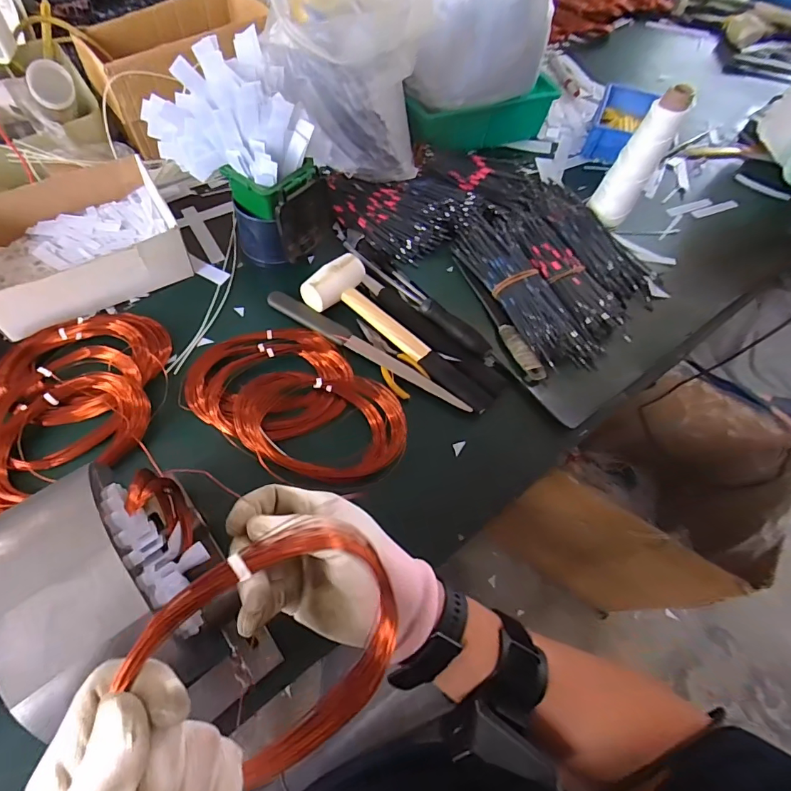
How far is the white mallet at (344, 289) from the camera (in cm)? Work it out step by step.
Edges: (311, 274), (495, 390)
Physical size ≈ 25.4 cm
Size in the image = √((495 - 311)² + (390 - 274)²) = 218 px
Focal length ≈ 440 px
Distance = focal length × physical size / size in the image = 440 × 25.4 / 218 = 51.3 cm
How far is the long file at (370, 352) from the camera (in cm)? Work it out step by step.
Edges: (268, 295), (473, 411)
Physical size ≈ 28.3 cm
Size in the image = √((473 - 268)² + (411 - 295)²) = 236 px
Distance = focal length × physical size / size in the image = 440 × 28.3 / 236 = 52.8 cm
